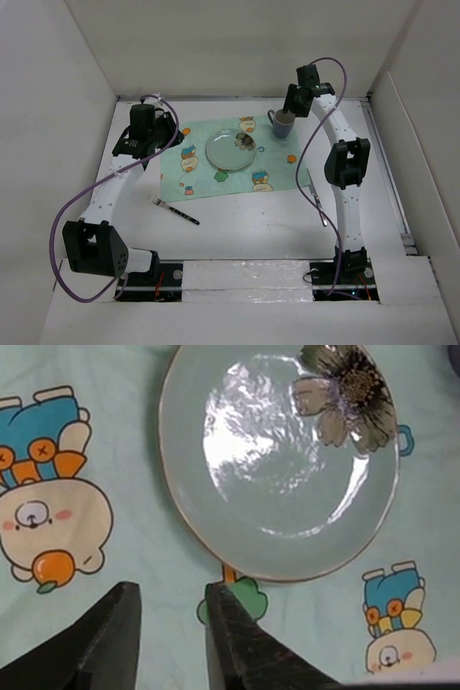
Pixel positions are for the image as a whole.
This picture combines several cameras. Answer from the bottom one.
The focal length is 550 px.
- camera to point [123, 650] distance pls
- around 12 cm
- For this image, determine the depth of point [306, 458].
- around 41 cm
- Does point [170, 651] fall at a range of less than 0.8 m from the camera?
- yes
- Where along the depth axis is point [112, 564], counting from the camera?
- around 34 cm
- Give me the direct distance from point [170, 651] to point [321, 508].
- around 15 cm
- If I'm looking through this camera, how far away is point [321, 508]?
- around 41 cm
